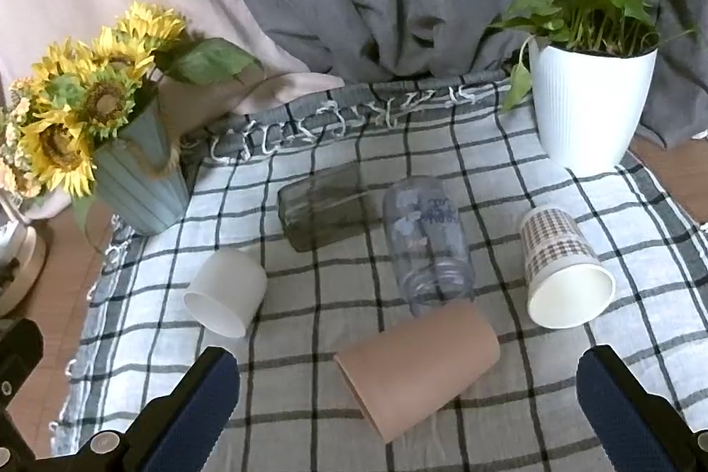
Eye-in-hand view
Can you confirm whether the tan cup at (418, 366) is narrower than 3 cm?
No

Would the white cup at (225, 292) have to shift to the right or to the left to be centred horizontally in the shot?
Right

The camera is staying still. Which way should the brown-patterned paper cup at (571, 285) move so it's centred from side to side in the photo?
Left

where is the tan cup at (418, 366) relative to the white cup at (225, 292) in camera left/right, up/down, forward/back terms? Measure in cm. Roughly is fine.
Right 17 cm / down 4 cm / back 7 cm

To get to the tan cup at (418, 366), what vertical direction in the photo does the brown-patterned paper cup at (571, 285) need to move in?
Down

